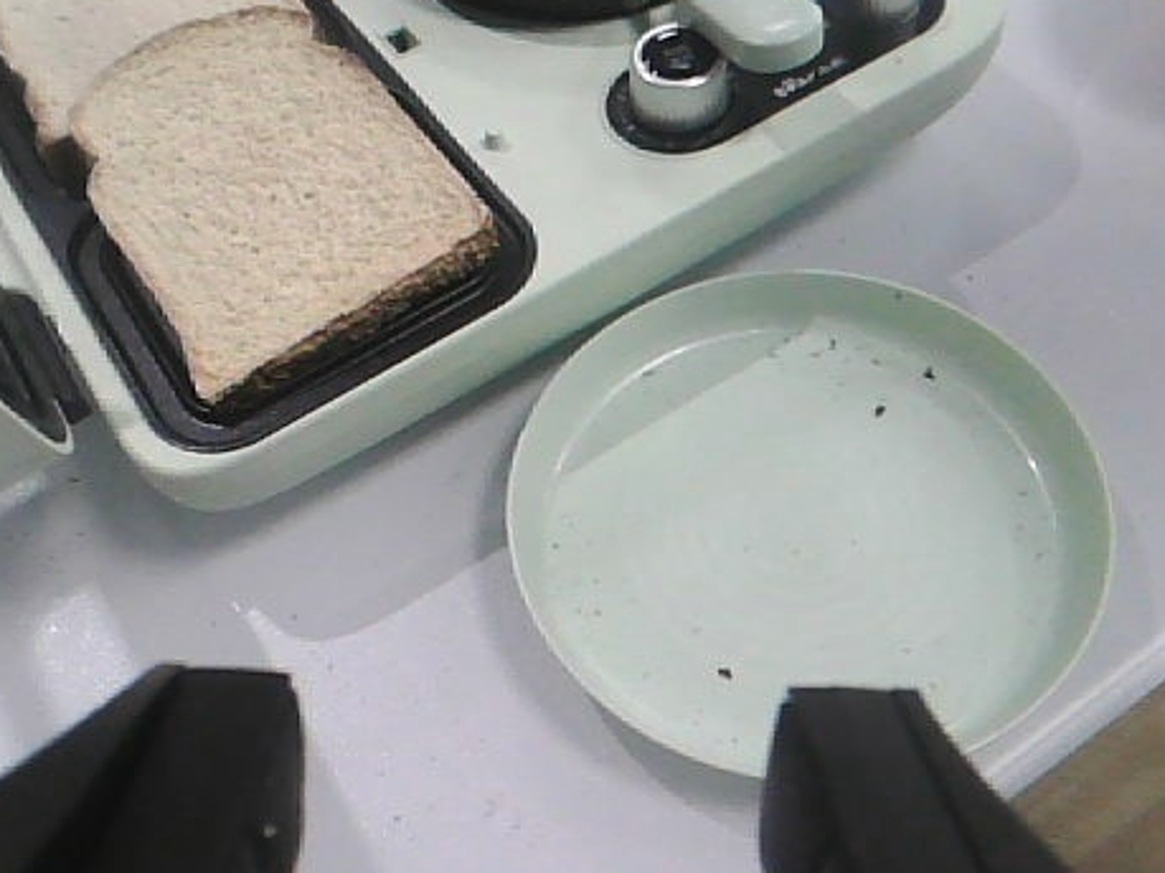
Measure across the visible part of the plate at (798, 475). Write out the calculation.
Real size ≈ 18.6 cm
Opposite edges: (514, 553), (1103, 483)
Size in pixels = √((1103 − 514)² + (553 − 483)²) = 593 px
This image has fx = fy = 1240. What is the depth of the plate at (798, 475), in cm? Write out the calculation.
Depth = focal length × real size ÷ size in pixels = 1240 × 18.6 ÷ 593 = 38.9 cm
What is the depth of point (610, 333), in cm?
43.3
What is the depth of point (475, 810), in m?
0.375
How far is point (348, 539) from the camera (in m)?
0.425
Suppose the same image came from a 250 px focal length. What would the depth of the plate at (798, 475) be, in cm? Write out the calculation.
Depth = focal length × real size ÷ size in pixels = 250 × 18.6 ÷ 593 = 7.8 cm
